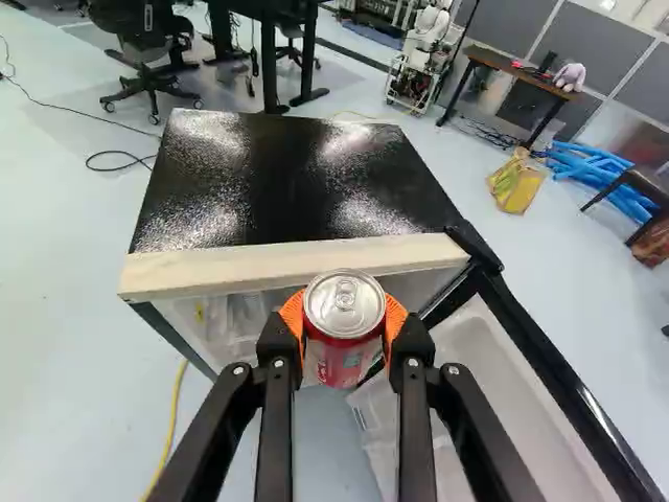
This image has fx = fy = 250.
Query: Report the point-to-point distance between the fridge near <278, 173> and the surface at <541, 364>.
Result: Around 44.9 cm
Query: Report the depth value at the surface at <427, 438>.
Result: Around 9.2 cm
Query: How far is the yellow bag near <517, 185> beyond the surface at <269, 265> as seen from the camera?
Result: Around 152.2 cm
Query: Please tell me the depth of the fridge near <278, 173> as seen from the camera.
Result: Around 39.5 cm
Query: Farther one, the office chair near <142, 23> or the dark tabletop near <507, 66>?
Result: The dark tabletop
